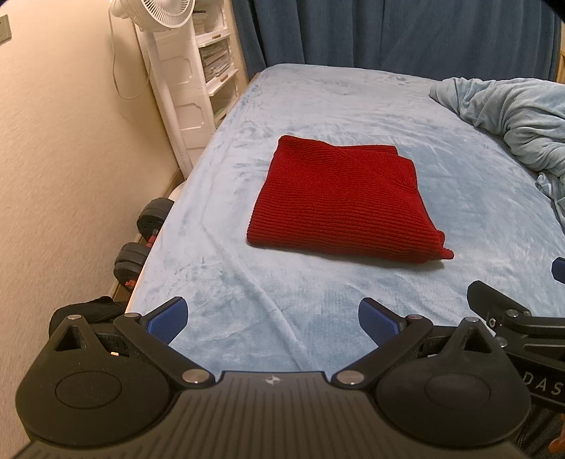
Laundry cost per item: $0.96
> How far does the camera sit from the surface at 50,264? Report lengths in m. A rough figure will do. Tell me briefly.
Somewhere near 0.56 m.
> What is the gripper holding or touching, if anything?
Nothing
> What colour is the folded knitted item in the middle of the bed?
The folded knitted item is red.
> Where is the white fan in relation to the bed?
The fan is beyond the far left corner of the bed, by the wall.
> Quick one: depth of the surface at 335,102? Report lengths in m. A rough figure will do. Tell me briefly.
Approximately 0.83 m.
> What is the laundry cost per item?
$0.96
